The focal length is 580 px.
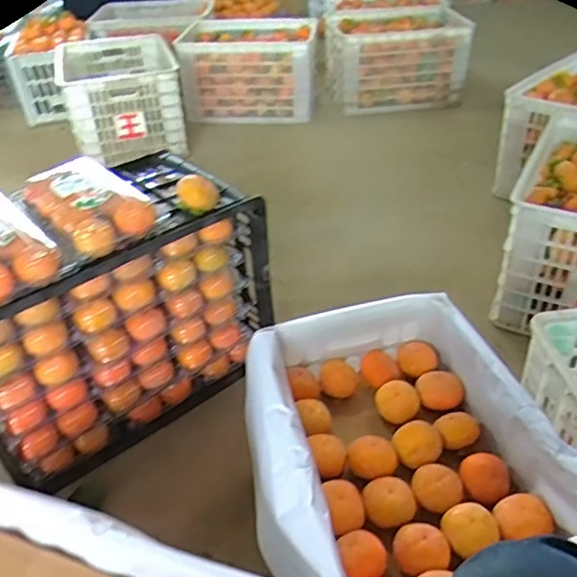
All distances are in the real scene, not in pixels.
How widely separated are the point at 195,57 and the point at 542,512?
1.57 metres

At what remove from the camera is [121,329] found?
84.6 centimetres

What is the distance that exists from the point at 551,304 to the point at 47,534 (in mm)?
870

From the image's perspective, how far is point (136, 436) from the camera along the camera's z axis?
3.064 ft

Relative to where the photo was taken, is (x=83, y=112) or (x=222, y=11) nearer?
(x=83, y=112)

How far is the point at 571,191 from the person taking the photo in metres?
1.06

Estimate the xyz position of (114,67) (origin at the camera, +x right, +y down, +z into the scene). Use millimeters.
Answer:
(-559, -711, 1856)

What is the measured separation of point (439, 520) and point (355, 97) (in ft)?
4.78

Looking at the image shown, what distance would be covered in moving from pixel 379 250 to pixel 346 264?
0.09 meters

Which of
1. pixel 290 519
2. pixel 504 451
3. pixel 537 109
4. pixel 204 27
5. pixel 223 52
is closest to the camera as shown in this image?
pixel 290 519

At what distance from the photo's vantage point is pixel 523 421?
2.149ft

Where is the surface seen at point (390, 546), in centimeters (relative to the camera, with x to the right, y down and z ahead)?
(11.2, 28.5, 63.8)

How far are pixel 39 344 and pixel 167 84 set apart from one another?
103.7cm

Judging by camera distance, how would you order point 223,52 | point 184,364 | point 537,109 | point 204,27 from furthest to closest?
point 204,27
point 223,52
point 537,109
point 184,364

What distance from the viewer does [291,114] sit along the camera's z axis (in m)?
1.87

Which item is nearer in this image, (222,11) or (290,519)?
(290,519)

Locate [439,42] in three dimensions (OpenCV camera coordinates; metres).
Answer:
(0.456, -0.743, 1.741)

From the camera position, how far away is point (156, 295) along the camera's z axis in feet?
2.81

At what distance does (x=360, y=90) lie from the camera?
6.090 feet

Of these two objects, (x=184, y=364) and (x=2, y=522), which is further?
(x=184, y=364)

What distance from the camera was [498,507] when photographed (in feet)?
2.09

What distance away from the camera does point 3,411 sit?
0.77 metres

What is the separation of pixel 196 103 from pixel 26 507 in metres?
1.51
